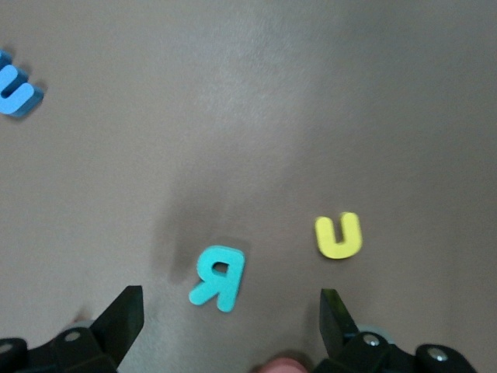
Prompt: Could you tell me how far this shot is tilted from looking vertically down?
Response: 1°

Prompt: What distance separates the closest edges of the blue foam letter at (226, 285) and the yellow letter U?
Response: 40 millimetres

